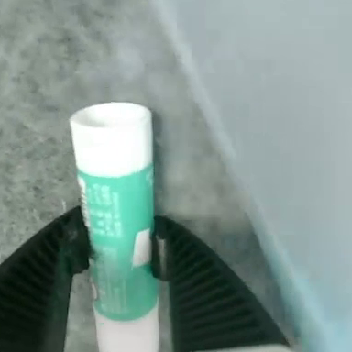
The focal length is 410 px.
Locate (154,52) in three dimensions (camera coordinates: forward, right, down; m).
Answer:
(0.106, -0.006, -0.032)

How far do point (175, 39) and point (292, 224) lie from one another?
70 mm

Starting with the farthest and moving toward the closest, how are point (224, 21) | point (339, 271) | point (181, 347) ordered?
1. point (339, 271)
2. point (224, 21)
3. point (181, 347)

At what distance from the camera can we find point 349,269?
14.8cm

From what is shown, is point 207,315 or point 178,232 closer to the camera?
point 207,315

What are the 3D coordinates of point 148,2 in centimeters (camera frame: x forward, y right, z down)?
(10.0, -0.7, -4.3)

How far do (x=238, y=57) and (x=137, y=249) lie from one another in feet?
0.191

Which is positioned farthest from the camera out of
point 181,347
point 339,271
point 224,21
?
point 339,271

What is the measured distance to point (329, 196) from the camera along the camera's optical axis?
134 mm

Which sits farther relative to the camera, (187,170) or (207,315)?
(187,170)

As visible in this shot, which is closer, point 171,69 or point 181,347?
point 181,347

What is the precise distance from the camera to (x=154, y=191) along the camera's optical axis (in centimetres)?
12.5

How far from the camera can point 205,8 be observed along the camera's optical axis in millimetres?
102

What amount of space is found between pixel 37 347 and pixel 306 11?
99 mm

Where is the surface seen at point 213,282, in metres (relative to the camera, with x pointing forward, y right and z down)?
(0.100, 0.009, 0.025)

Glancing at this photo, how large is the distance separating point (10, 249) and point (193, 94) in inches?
2.92

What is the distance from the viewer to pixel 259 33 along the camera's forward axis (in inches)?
4.20

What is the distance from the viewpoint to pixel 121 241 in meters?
0.111

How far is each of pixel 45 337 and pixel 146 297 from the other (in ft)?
0.143

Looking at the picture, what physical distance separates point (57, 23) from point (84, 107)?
23 mm

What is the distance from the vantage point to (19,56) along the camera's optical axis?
0.334 feet

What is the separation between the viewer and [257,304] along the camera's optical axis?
3.74 inches

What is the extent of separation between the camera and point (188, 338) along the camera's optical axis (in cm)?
8.5
